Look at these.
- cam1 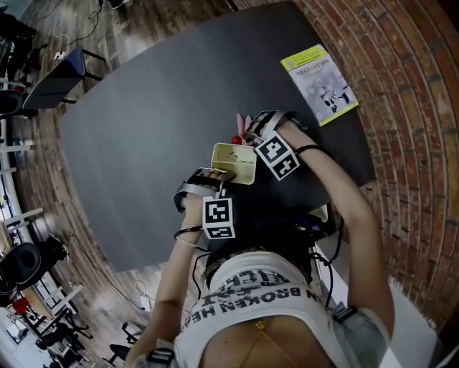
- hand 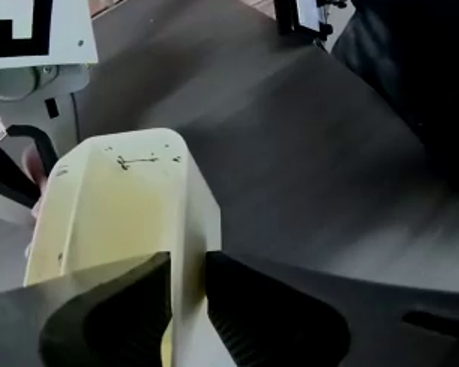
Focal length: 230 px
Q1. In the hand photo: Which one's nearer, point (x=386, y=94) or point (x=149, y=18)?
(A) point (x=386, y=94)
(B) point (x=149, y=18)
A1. A

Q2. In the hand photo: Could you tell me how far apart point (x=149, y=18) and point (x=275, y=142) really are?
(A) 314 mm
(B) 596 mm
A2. A

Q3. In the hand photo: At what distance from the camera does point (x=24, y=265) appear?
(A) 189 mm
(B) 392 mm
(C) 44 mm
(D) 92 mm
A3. A

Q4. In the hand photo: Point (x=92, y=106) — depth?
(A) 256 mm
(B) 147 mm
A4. A

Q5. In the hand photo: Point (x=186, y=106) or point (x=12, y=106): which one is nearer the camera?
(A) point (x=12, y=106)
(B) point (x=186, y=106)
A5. A

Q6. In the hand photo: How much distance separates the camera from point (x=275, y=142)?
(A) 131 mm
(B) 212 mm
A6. B

